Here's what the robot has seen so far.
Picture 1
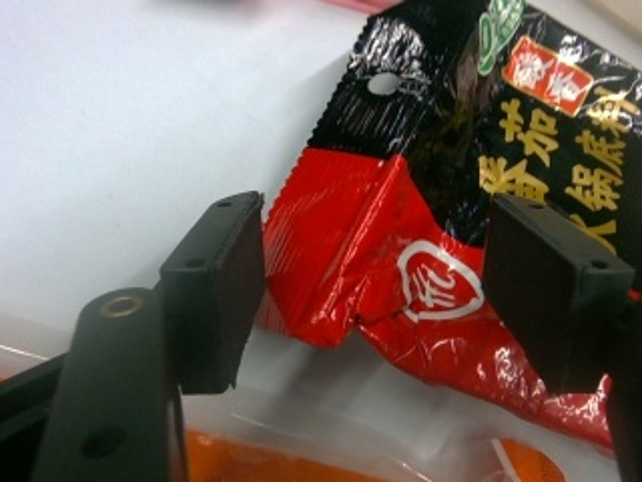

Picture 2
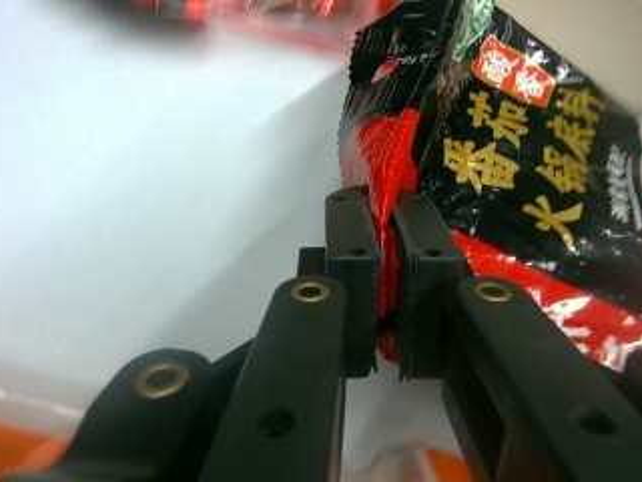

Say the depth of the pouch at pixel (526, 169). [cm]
13.3
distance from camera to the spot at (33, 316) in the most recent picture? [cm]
12.2
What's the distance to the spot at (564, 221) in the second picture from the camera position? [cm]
12.4
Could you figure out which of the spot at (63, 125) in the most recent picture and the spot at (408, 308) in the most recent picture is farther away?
spot at (63, 125) in the most recent picture
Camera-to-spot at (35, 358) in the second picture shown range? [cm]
11.7
